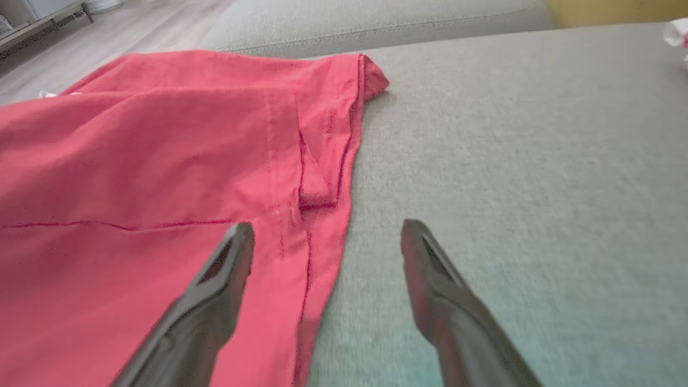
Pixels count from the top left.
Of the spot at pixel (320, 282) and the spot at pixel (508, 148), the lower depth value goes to the spot at pixel (320, 282).
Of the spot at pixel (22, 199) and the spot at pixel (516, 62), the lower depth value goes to the spot at pixel (22, 199).
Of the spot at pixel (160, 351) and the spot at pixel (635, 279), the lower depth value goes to the spot at pixel (160, 351).
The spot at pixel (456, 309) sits 8 cm from the camera.
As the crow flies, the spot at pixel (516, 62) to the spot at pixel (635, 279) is 19 cm.
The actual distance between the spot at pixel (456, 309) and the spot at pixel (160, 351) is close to 6 cm.
